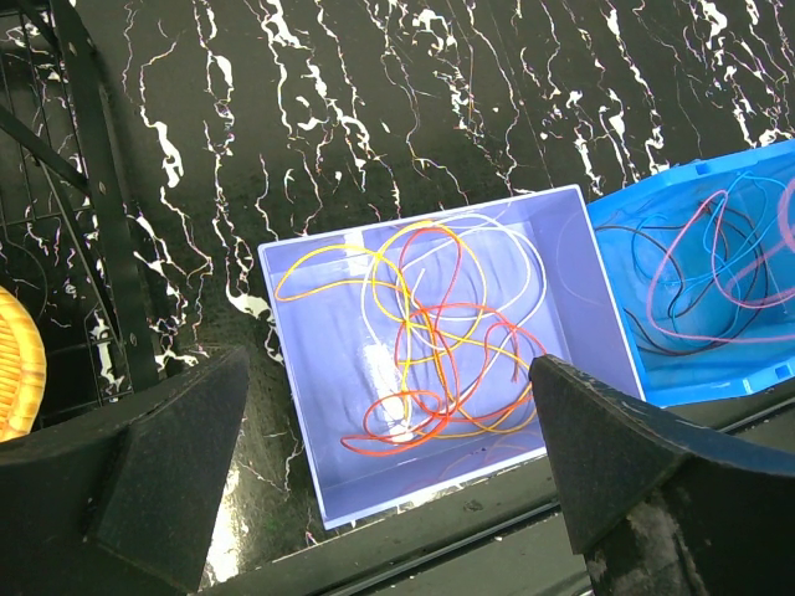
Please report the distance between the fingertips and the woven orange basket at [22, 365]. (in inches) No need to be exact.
9 in.
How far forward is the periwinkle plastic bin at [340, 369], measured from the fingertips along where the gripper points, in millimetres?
109 mm.
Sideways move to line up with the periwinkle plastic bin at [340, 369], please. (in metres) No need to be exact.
Left: 0.04 m.
